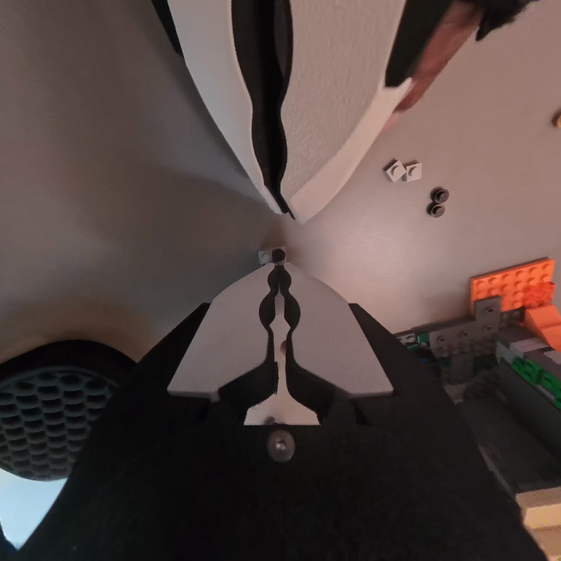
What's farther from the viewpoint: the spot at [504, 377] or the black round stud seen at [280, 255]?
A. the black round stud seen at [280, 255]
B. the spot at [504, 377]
B
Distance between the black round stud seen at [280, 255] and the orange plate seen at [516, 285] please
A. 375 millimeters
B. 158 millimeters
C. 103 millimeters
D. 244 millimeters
B
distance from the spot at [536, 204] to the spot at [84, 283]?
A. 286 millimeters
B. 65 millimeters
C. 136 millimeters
A
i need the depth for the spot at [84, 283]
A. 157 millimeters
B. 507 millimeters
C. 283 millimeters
A
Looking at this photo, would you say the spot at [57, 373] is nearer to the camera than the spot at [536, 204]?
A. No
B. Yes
A
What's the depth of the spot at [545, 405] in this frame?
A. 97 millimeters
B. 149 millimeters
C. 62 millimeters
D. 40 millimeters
B
